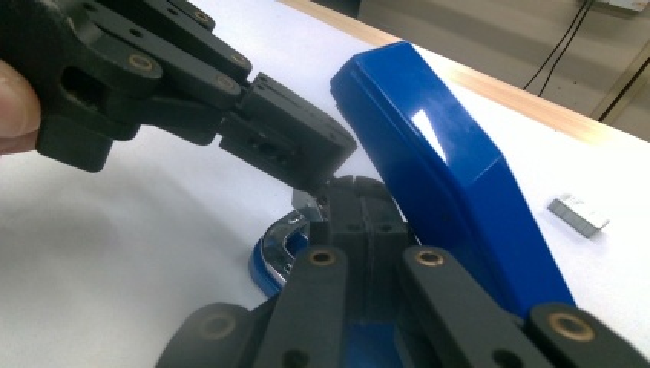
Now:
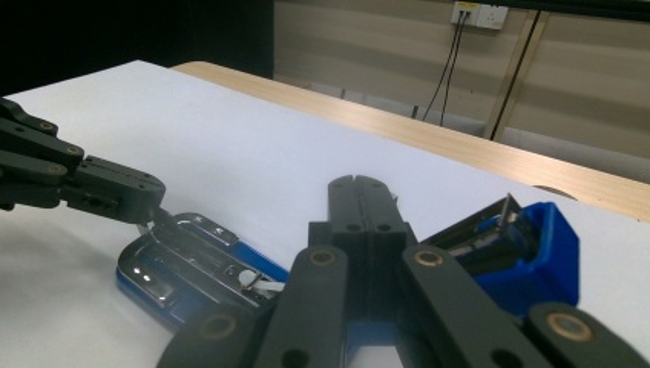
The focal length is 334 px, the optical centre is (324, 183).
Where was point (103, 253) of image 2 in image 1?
[229, 228]
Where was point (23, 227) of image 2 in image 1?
[132, 168]
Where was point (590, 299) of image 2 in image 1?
out of view
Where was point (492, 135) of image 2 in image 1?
hidden
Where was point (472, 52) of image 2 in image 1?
[594, 36]
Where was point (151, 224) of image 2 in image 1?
[312, 210]
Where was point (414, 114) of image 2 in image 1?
hidden
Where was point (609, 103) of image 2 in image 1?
out of view
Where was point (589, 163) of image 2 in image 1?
out of view
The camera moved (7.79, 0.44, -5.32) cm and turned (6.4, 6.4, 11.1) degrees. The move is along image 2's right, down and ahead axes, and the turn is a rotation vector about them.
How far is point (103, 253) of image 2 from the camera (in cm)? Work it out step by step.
Same point in image 1: (229, 228)
Lens distortion: small
Corrected for the turn = (229, 228) rotated by (-6.4, -6.4, -11.1) degrees = (199, 292)
Shift in x = 199 - 103 = 96 px
Pixels from centre = 199 - 324 = -125 px
Depth = (focal length · move right - pixels from centre · move ahead) / shift = (334 · 7.79 - (-125) · (-5.32)) / 96 = (2601.86 - 665) / 96 = 1936.86 / 96 = 20.2 cm
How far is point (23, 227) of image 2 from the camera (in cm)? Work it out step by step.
Same point in image 1: (132, 168)
Lens distortion: small
Corrected for the turn = (132, 168) rotated by (-6.4, -6.4, -11.1) degrees = (82, 250)
Shift in x = 82 - 23 = 59 px
Pixels from centre = 82 - 324 = -242 px
Depth = (focal length · move right - pixels from centre · move ahead) / shift = (334 · 7.79 - (-242) · (-5.32)) / 59 = (2601.86 - 1287.44) / 59 = 1314.42 / 59 = 22.3 cm
